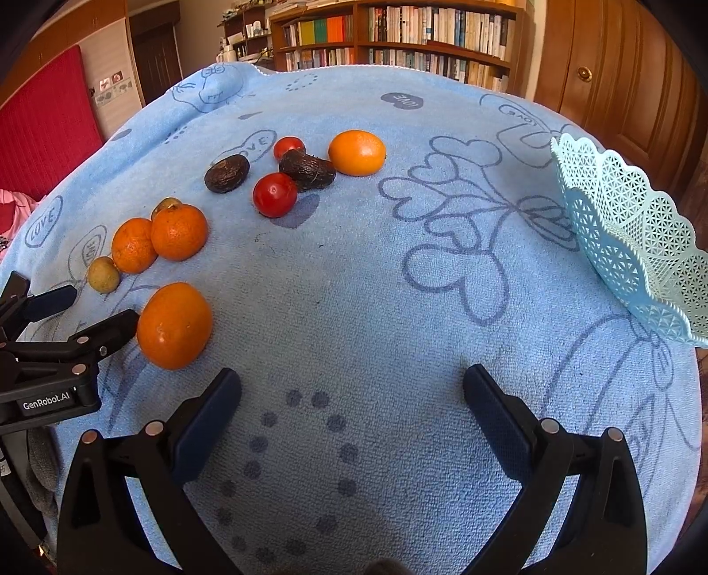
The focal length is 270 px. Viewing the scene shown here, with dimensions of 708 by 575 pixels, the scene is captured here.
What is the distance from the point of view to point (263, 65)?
136.5 cm

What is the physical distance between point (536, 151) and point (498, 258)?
20.4cm

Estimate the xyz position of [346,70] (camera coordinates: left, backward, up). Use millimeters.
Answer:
(10, -377, 403)

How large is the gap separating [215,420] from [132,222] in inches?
5.80

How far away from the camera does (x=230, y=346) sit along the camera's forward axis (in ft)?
0.381

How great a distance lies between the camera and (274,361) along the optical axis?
4.44 inches

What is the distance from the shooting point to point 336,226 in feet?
0.530

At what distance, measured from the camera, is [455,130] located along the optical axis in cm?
24.4

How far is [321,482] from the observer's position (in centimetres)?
8.2

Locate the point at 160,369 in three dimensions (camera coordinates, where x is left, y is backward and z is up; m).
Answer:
(0.094, -0.105, -0.039)

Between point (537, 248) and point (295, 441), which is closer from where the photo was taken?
point (295, 441)

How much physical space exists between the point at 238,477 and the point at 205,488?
0.017 m

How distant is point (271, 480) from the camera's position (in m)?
0.081

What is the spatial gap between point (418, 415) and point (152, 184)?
0.314 m

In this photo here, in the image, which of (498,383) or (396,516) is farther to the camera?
(498,383)

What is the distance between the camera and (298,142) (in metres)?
0.199

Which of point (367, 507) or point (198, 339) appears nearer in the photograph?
point (367, 507)
